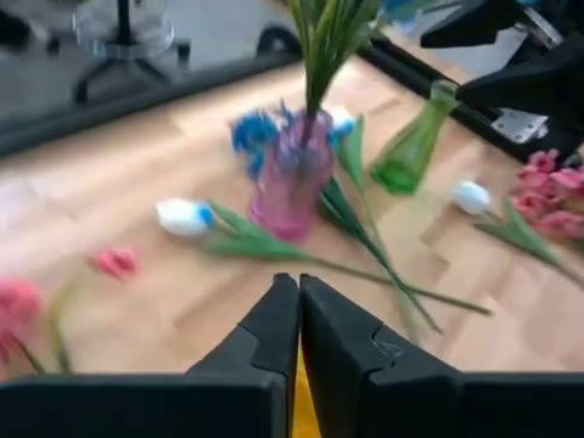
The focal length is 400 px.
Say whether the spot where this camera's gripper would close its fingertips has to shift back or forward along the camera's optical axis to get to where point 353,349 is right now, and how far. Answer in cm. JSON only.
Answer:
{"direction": "back", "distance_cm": 4.4}

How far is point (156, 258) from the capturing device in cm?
34.1

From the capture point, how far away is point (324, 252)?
396 millimetres

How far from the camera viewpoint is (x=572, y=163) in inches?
22.42

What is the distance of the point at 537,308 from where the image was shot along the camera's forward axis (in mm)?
426

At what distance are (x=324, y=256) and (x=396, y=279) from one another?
0.242 ft

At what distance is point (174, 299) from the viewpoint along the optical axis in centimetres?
32.1

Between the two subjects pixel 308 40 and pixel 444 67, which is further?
pixel 444 67

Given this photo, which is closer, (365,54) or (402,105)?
(402,105)

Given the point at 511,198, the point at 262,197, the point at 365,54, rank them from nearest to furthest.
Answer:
the point at 262,197, the point at 511,198, the point at 365,54

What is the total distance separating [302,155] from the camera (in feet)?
1.07

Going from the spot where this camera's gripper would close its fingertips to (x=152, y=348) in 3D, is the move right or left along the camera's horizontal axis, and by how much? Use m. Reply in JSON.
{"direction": "left", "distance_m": 0.108}

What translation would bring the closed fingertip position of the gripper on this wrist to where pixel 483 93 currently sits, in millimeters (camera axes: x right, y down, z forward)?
(133, -109, 178)

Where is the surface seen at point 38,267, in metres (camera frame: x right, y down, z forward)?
(-0.207, 0.039, 0.306)

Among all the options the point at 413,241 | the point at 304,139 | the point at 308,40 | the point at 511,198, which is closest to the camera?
the point at 308,40

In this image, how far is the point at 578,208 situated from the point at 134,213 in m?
0.53

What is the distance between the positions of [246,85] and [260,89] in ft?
0.07

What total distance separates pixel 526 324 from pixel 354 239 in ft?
0.62

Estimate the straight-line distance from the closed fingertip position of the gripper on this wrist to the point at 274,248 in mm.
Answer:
260

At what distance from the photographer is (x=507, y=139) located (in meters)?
0.61

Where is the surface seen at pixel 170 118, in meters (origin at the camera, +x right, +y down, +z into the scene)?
(-0.146, -0.121, 0.465)

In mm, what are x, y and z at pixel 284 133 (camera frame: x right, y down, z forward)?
(-7, -73, 336)

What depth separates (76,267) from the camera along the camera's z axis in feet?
1.03

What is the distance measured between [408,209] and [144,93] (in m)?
0.34

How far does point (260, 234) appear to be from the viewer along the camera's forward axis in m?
0.37

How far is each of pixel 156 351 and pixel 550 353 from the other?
1.202 ft
